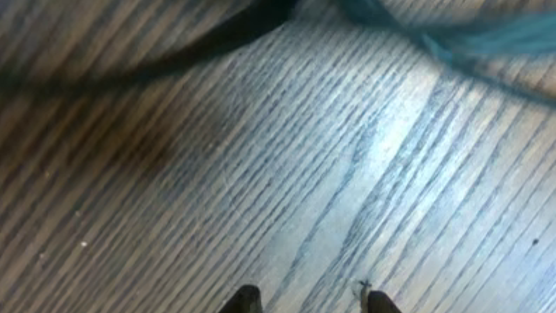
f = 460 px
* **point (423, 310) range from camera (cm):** 17
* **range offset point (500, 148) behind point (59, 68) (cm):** 4
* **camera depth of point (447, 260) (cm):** 16
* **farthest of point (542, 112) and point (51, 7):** point (542, 112)
